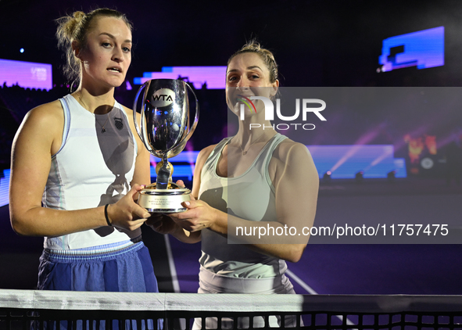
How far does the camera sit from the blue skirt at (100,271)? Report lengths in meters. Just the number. 1.57
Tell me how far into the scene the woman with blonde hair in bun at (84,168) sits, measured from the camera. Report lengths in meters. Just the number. 1.54
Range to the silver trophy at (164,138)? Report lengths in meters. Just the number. 1.43
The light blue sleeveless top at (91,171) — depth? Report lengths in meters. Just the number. 1.55
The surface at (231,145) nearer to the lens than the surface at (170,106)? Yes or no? no
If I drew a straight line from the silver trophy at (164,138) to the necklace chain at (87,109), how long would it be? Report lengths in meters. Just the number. 0.33
